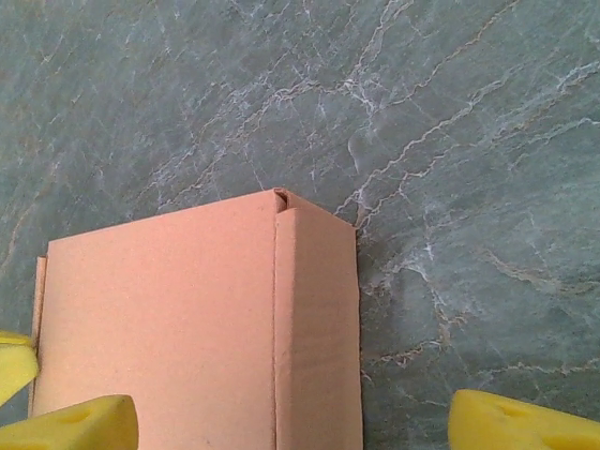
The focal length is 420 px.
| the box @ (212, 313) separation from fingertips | 0.05 m |
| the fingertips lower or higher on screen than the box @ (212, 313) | lower |
